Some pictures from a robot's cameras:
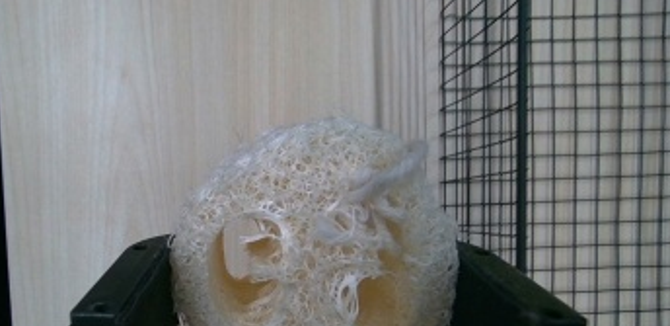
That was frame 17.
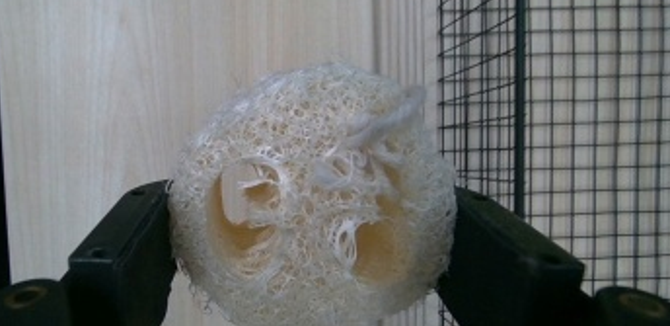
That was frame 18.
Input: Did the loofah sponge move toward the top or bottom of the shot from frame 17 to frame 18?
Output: top
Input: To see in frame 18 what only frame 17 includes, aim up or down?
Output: up
